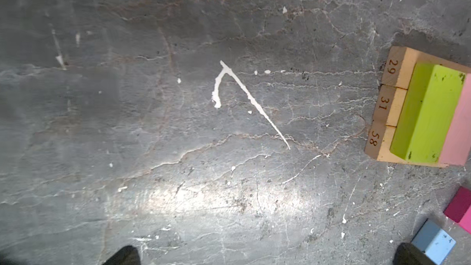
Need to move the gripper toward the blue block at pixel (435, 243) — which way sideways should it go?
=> right
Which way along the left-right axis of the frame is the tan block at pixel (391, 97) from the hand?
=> right
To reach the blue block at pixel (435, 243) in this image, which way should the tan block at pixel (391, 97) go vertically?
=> down
